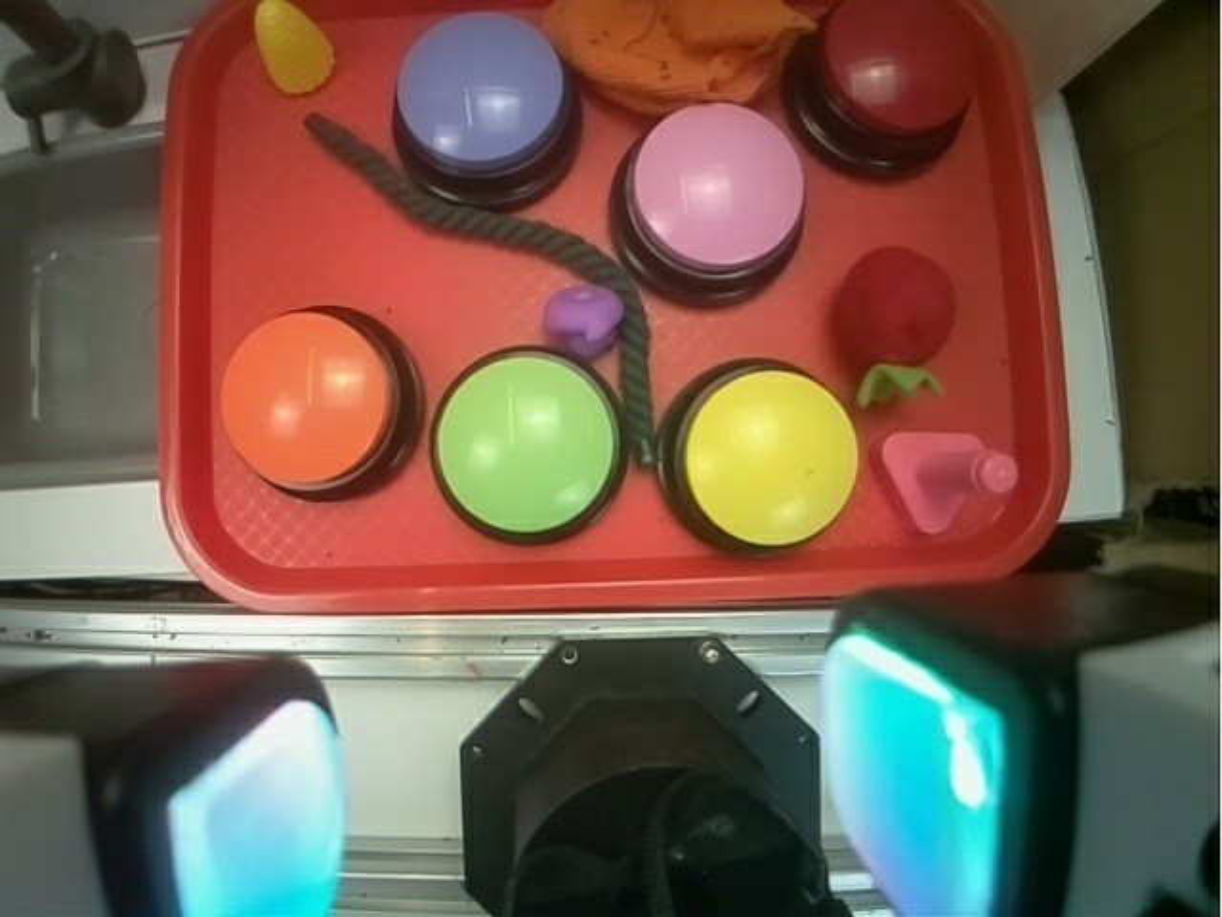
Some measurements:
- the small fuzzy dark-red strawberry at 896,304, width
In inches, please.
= 1.9
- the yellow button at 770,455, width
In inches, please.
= 2.8
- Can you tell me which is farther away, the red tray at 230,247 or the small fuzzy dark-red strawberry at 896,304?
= red tray
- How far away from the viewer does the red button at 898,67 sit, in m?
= 0.253
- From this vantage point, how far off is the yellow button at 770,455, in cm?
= 24.8
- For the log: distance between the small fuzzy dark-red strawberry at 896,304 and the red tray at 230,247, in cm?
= 29.8
